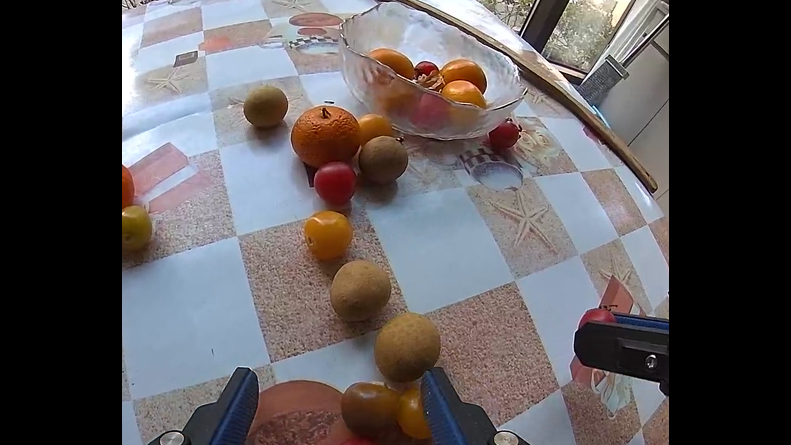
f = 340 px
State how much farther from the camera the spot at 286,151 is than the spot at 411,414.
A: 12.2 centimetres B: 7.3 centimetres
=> B
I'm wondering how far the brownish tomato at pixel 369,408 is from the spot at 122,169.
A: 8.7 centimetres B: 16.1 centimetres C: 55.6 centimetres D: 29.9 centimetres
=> B
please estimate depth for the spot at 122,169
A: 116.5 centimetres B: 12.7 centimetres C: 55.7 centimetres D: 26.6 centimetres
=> B
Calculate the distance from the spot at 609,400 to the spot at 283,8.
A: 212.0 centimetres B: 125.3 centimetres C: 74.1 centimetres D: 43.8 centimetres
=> D
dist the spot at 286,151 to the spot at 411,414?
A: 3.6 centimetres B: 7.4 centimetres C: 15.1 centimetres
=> C
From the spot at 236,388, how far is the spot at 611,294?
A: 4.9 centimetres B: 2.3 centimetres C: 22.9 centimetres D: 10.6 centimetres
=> C
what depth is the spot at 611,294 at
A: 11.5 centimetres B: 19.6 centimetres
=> B
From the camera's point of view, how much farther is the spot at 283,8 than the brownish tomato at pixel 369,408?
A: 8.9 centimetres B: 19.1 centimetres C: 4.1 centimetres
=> B
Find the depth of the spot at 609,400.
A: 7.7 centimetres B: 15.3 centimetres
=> B
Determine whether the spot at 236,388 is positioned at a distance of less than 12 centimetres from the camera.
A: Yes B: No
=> A
